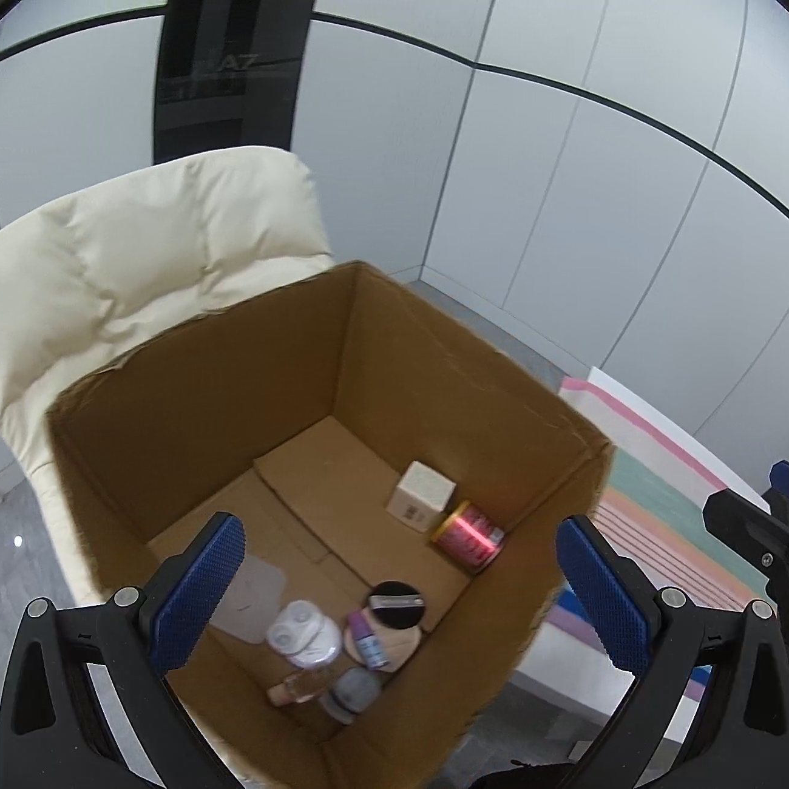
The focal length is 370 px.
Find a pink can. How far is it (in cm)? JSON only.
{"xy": [470, 538], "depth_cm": 34.9}
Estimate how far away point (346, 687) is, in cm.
25.6
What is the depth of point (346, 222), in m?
1.112
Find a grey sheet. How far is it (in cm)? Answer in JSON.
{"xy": [253, 598], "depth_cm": 28.3}
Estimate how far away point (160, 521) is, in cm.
30.5
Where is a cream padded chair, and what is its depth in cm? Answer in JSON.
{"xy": [128, 255], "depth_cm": 31.3}
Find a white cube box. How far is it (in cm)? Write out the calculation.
Pixel: (423, 495)
Edges: (406, 523), (435, 471)
Span in pixels = sqrt((435 - 406)**2 + (523 - 471)**2) = 60 px
True span ~ 6.5 cm
Depth = focal length * true span / span in pixels = 370 * 6.5 / 60 = 40.1 cm
